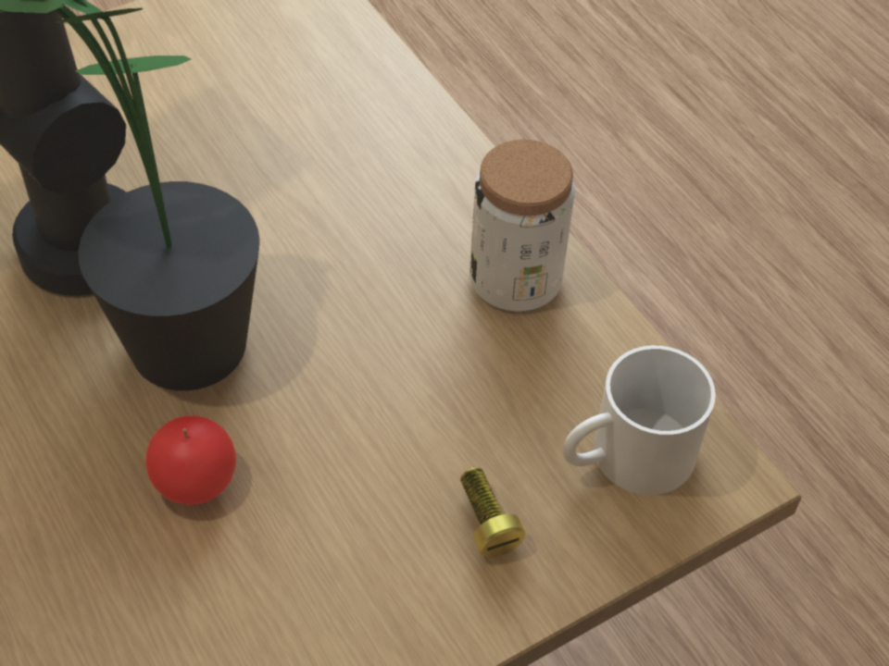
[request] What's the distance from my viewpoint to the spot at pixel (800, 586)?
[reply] ~1913mm
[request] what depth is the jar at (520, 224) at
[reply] ~1115mm
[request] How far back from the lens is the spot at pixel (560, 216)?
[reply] ~1124mm
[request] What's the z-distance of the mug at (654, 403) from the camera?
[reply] ~1137mm
